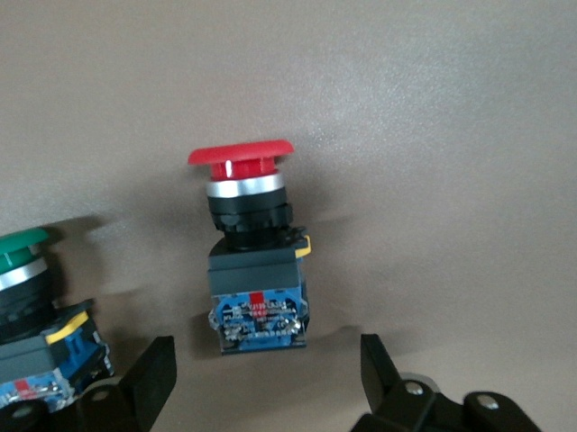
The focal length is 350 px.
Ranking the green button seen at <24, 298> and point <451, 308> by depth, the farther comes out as point <451, 308>.
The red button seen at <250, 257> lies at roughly 0.131 metres from the camera.
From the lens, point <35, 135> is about 0.148 metres away.
